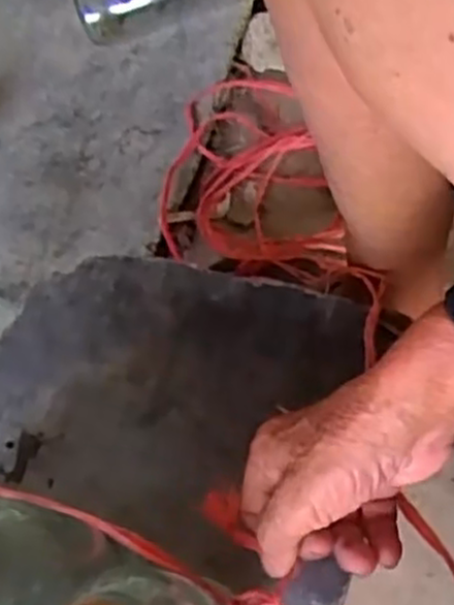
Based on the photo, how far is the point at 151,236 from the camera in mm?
811

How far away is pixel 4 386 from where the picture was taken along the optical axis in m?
0.58

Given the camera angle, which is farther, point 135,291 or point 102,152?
point 102,152

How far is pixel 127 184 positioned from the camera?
834 millimetres

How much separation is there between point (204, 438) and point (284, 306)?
107 mm

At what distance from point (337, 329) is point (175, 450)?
13.6 cm

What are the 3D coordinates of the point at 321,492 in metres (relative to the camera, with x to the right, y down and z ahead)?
(0.045, 0.091, 0.373)

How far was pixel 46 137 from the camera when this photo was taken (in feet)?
2.90

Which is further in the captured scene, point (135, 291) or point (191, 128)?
point (191, 128)

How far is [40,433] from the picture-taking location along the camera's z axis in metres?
0.56

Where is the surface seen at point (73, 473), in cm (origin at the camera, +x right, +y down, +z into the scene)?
(-10.0, 11.3, 54.1)

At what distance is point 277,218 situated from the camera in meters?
0.85

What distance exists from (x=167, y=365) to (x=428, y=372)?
0.24 metres

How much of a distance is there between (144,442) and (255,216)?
346mm

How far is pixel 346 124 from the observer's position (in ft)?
1.44

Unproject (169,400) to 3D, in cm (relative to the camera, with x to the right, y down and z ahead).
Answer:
(-3.7, 6.6, 54.2)

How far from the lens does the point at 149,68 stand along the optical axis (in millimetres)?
900

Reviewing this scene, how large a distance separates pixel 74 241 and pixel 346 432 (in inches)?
20.11

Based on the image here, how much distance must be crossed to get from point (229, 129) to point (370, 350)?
1.396ft

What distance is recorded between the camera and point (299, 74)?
0.44 meters
